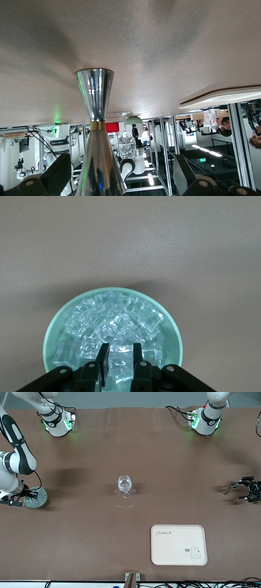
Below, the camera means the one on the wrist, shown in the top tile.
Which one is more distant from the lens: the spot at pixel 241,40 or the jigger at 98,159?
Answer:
the jigger at 98,159
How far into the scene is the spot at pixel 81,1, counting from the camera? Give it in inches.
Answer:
approximately 2.9 in
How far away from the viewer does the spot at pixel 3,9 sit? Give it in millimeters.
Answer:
approximately 76 mm
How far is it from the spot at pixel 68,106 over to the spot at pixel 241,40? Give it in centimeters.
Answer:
approximately 36.4 cm
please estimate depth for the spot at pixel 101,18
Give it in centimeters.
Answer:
approximately 8.9 cm
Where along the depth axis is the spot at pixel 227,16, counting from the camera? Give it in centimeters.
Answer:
approximately 9.6 cm
